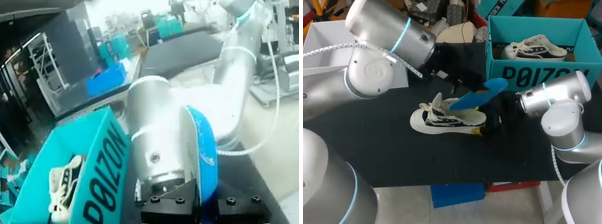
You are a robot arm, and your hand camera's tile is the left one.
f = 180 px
Give me the depth of the insole at (x=202, y=153).

0.3 feet

Give me the depth of the point at (x=263, y=85).

5.5 feet

Give me the depth of the point at (x=77, y=99).

5.2 feet

